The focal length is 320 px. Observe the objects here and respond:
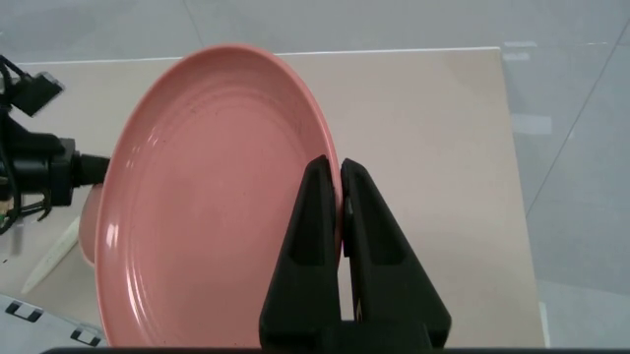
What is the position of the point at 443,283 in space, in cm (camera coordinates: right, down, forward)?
(12.3, 10.1, 30.2)

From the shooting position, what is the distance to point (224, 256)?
16.1 centimetres

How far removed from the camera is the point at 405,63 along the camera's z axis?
579 millimetres

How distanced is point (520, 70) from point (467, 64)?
11.9 cm

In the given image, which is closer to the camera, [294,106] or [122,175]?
[294,106]

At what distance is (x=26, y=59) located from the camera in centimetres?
103.6

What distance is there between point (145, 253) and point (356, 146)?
32.4 centimetres

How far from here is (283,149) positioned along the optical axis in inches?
5.75

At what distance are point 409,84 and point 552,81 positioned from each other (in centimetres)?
27.7

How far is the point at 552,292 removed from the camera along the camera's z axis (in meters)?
0.98

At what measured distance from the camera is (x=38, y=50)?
98.3cm

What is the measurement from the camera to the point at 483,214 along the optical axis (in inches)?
13.53

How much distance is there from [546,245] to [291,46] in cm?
86.8

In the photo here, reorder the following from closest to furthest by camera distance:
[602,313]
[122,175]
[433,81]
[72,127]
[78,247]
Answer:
[122,175]
[78,247]
[433,81]
[72,127]
[602,313]

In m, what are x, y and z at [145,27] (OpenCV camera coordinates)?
(-0.409, -0.365, 0.781)

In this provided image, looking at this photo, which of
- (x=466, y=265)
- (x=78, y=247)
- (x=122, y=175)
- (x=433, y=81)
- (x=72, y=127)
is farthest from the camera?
(x=72, y=127)

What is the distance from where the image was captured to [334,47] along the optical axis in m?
0.66

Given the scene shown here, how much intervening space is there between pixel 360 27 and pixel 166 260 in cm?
57.1

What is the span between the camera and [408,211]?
1.197 feet

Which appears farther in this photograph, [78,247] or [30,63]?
[30,63]

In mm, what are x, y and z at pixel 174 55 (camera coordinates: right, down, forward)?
(-349, -306, 812)

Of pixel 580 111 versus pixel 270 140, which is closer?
pixel 270 140

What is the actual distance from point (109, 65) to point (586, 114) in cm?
111.9
